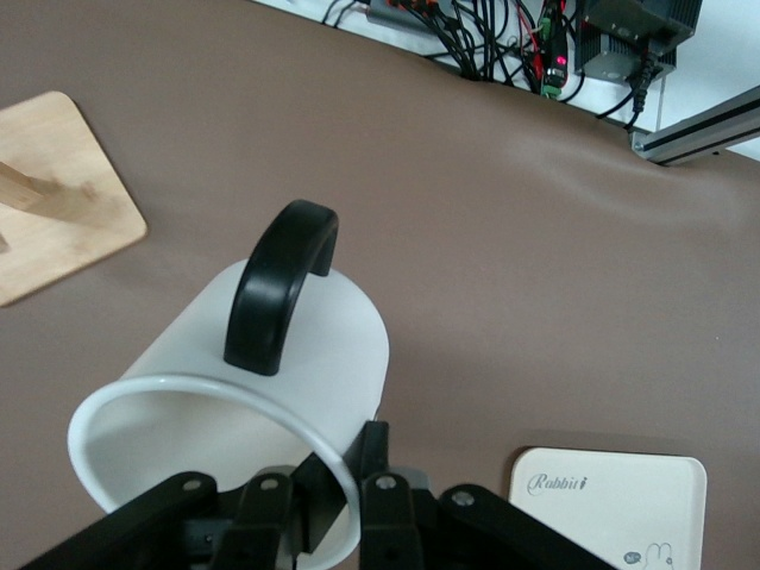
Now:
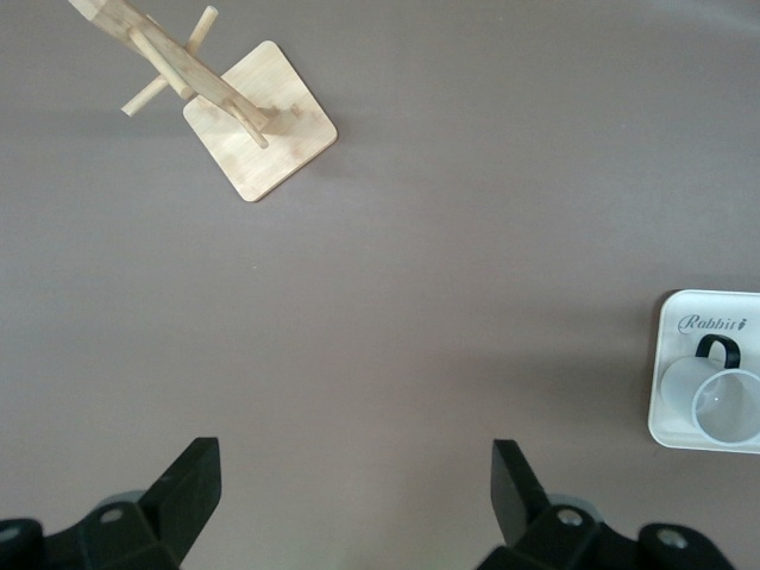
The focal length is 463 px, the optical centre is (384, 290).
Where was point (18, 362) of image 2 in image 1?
out of view
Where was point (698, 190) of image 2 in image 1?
[548, 343]
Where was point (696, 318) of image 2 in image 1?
[544, 477]
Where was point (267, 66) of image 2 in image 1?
[52, 124]
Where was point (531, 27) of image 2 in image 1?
[396, 150]
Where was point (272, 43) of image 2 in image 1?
[66, 97]
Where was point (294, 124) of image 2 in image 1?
[83, 208]
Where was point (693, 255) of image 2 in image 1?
[543, 409]
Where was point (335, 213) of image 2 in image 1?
[130, 334]
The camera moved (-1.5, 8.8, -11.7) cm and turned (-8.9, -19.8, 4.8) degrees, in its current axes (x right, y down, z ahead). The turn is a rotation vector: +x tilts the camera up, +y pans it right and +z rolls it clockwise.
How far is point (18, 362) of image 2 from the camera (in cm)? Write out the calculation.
Same point in image 1: out of view, so can't triangulate
Estimated depth ≈ 70.1 cm
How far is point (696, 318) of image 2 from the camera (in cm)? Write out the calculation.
Same point in image 1: (544, 477)
Lens distortion: small
Without the rotation = (544, 477) rotated by (8.9, 19.8, -4.8) degrees = (757, 404)
Disparity in y = 404 − 318 = 86 px
Pixels from centre = 404 − 290 = 114 px
Depth = (focal length × move down − pixels from centre × move ahead) ÷ disparity = (463 × 8.8 − 114 × (-11.7)) ÷ 86 = (4074.4 − (-1333.8)) ÷ 86 = 5408.2 ÷ 86 = 62.9 cm
